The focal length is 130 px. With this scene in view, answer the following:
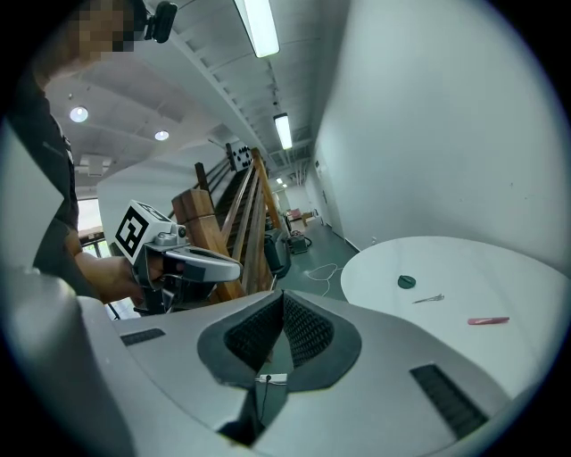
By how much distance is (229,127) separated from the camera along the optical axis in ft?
5.335

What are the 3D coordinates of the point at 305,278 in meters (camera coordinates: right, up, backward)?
(0.294, -0.757, -1.856)

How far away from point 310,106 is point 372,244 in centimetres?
236.4

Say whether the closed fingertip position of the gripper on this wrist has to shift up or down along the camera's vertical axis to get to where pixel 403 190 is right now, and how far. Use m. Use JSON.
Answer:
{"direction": "up", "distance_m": 0.283}

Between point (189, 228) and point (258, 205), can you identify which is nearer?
point (189, 228)

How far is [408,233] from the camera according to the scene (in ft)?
2.491

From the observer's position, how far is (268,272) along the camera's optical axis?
69.88 inches

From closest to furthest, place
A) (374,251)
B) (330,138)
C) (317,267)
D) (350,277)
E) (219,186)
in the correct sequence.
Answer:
(350,277), (374,251), (330,138), (317,267), (219,186)

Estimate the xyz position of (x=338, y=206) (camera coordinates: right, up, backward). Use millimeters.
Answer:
(990, 348, -2389)

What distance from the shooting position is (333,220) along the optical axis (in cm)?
312.0

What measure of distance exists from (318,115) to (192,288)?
2.561 m

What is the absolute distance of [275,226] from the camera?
8.818 feet

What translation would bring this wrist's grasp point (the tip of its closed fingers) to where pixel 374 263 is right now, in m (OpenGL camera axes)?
(0.363, -0.100, -0.365)

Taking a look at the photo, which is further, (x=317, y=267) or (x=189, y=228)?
(x=317, y=267)

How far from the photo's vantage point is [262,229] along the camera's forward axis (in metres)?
1.993

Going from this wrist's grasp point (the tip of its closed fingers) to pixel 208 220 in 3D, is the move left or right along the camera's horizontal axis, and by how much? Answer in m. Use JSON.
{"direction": "left", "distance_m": 0.405}

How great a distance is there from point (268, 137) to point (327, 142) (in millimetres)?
1361

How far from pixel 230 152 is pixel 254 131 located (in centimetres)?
284.9

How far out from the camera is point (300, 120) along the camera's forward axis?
2.243 meters

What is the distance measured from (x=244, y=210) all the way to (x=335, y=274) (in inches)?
55.38

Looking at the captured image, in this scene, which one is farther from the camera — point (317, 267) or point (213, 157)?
point (213, 157)

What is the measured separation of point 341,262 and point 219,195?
3163 millimetres

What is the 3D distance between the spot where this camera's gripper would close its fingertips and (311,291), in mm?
1634

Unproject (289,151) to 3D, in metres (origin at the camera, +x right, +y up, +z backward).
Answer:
(0.113, 1.896, -3.201)

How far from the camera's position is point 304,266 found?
7.223 ft

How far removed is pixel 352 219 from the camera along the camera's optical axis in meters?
1.863

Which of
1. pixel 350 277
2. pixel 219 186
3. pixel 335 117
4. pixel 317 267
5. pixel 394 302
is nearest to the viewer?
pixel 394 302
